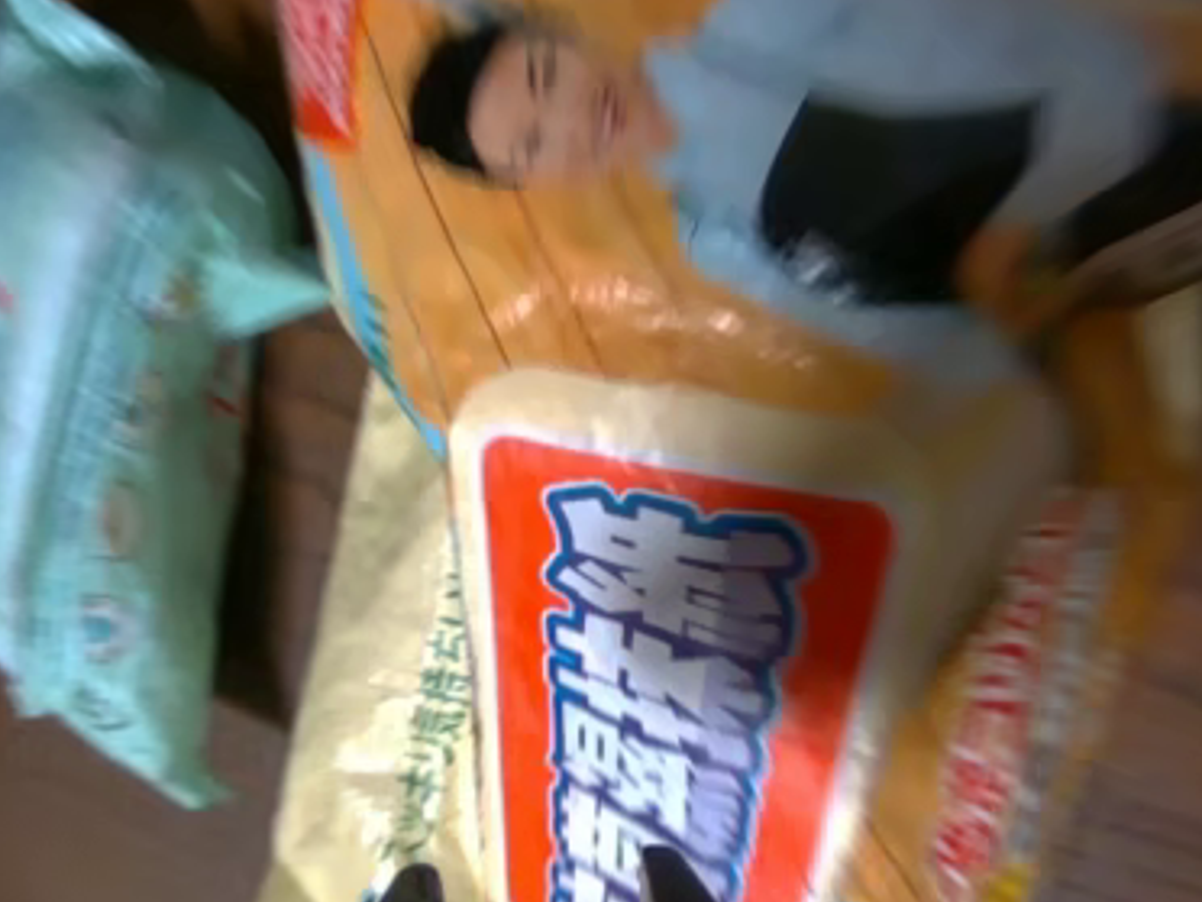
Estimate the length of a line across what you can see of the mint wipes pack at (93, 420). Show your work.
Physical size ≈ 11.0 cm
Endpoints: (31, 714), (167, 72)
Size in pixels = √((167 − 31)² + (714 − 72)²) = 656 px
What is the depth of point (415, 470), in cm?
14.9
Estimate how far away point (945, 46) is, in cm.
9.3
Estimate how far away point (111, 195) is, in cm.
14.8
